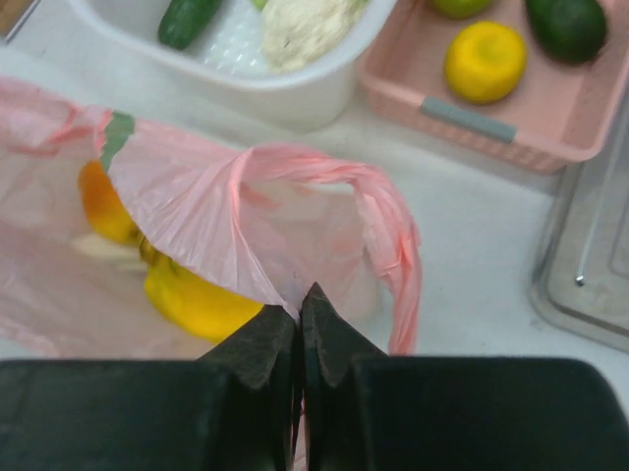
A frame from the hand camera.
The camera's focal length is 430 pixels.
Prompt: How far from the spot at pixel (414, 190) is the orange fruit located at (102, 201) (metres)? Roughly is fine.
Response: About 0.30 metres apart.

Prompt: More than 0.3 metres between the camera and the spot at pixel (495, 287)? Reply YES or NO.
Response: YES

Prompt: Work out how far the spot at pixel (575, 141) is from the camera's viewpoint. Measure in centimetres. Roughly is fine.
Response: Depth: 39 centimetres.

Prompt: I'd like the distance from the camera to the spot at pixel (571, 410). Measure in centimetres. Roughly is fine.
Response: Roughly 3 centimetres from the viewpoint.

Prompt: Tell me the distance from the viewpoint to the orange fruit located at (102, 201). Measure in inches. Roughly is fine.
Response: Close to 15 inches.

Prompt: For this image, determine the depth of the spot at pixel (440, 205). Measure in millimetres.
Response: 429 millimetres or so.

